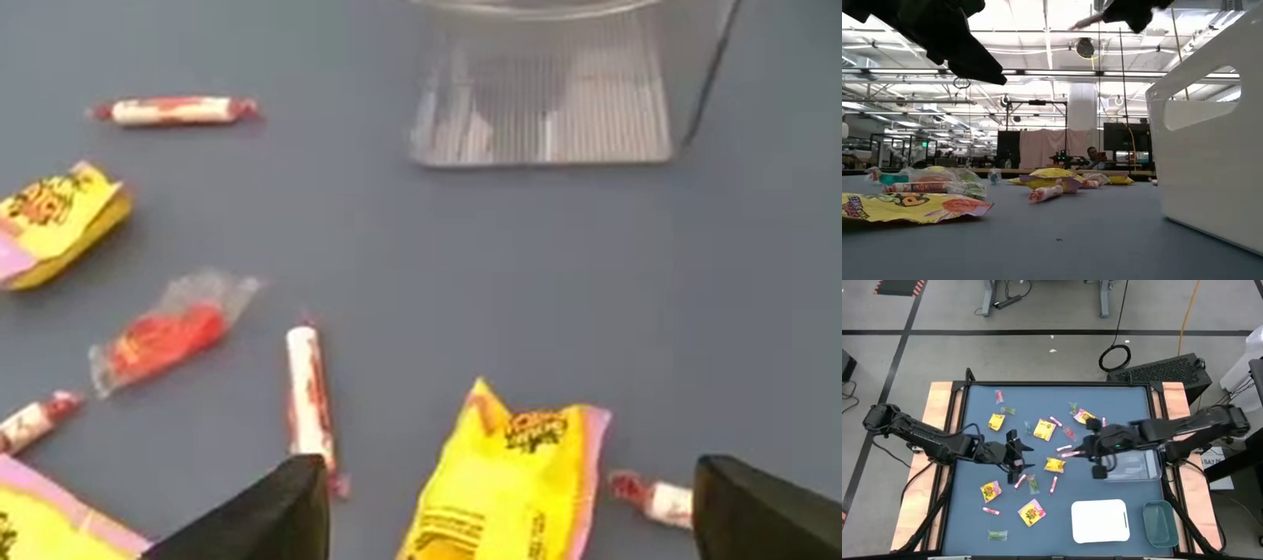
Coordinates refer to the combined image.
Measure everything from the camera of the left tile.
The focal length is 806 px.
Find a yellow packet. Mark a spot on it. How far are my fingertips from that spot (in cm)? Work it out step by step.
Where the fingertips would meet: pixel (516, 508), depth ≈ 11.0 cm
Yellow packet: pixel (506, 503), depth ≈ 24.5 cm
Forward = object depth - fingertip depth = 24.5 - 11.0 = 13.5 cm
Right of the fingertips ≈ 0.9 cm
Down from the fingertips ≈ 2.3 cm
Straight-line distance = √(forward² + right² + down²) = √(13.5² + 0.9² + 2.3²) = 13.7 cm
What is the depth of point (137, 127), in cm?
42.3
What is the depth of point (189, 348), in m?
0.318
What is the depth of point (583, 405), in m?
0.274
